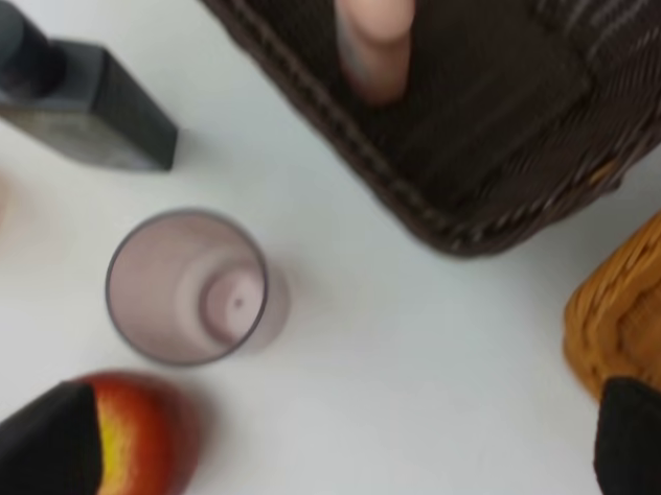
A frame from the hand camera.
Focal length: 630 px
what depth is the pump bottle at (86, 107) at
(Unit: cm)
27.3 cm
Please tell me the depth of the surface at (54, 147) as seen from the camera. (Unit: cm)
34.0 cm
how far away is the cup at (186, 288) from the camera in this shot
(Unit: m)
0.344 m
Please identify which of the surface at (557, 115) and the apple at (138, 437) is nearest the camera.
the apple at (138, 437)
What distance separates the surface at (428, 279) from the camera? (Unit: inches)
14.5 in
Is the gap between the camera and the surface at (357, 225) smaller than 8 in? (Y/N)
N
